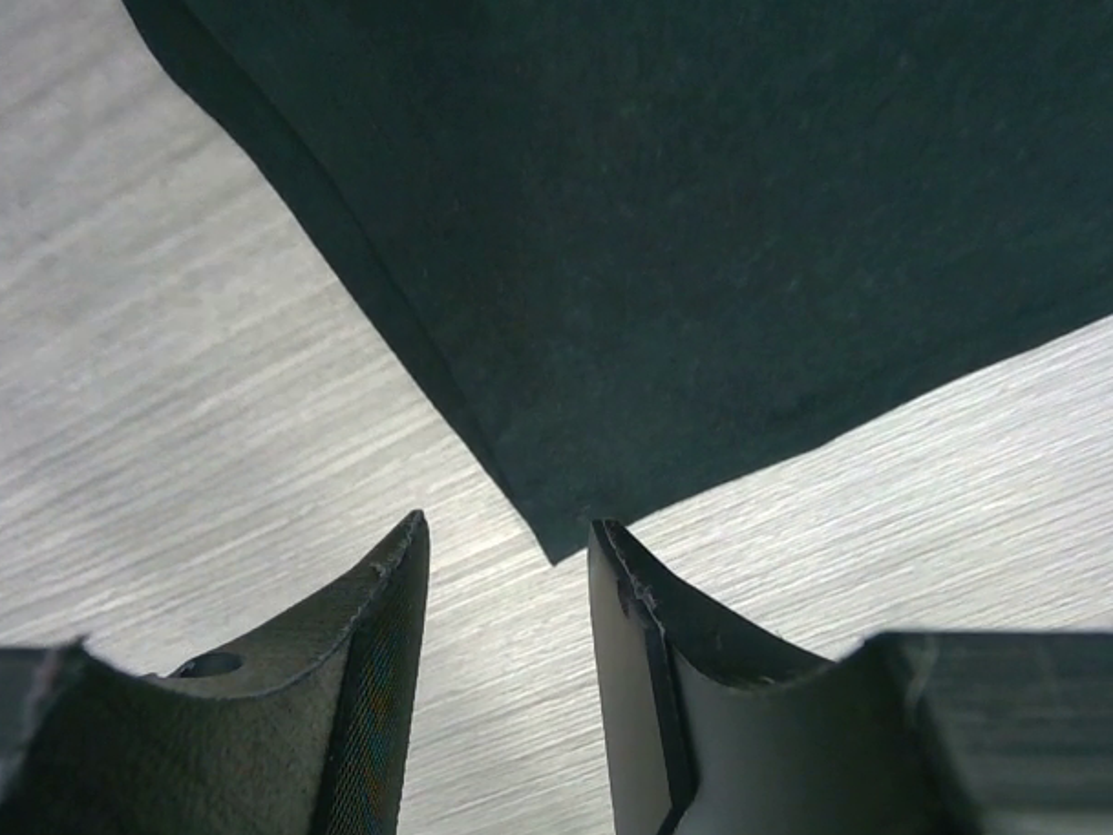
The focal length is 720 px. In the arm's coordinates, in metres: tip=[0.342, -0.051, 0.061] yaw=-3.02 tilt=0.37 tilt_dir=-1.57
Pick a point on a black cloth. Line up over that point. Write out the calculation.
Black cloth: pixel (664, 242)
Going straight down, the gripper lands at: (507, 428)
Error right in the image ~ 0.037 m
Error up in the image ~ 0.049 m
Image right, in the arm's axes = (cos(yaw), sin(yaw)) = (cos(-3.02), sin(-3.02)) = (-0.993, -0.121)
Image up, in the arm's axes = (-sin(yaw), cos(yaw)) = (0.121, -0.993)
Move = error right * image right + error up * image up = 0.037 * (-0.993, -0.121) + 0.049 * (0.121, -0.993) = (-0.031, -0.053) m
Goal = tip + move = (0.342, -0.051) + (-0.031, -0.053) = (0.311, -0.104) m
Length of the move = sqrt((-0.031)**2 + (-0.053)**2) = 0.061 m
Already lined up (within 0.02 m)? 0.061 >= 0.02, so no
